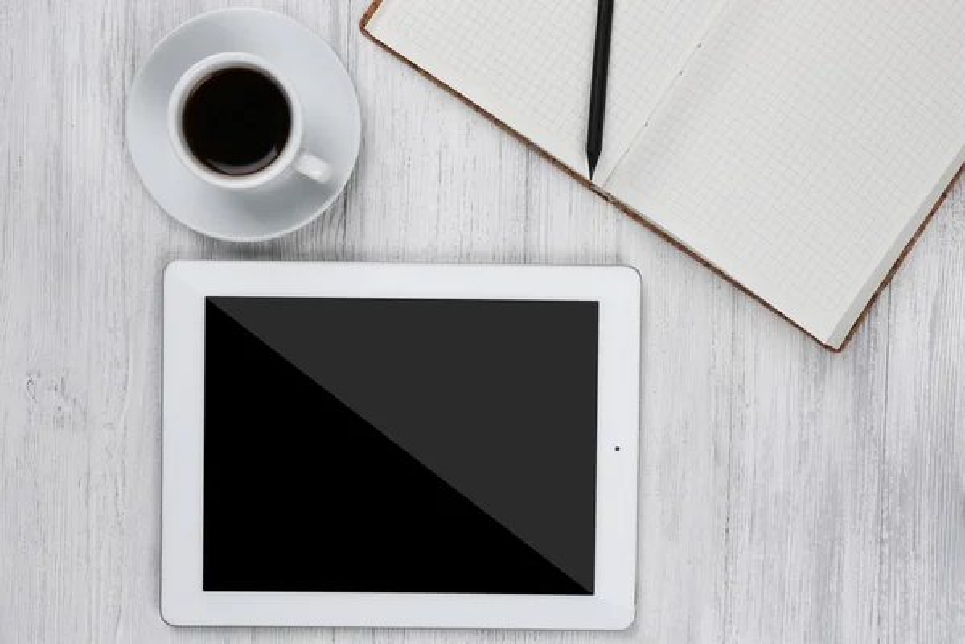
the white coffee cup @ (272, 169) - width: 63 millimetres
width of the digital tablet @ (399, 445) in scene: 239 millimetres
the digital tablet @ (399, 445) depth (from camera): 790 millimetres
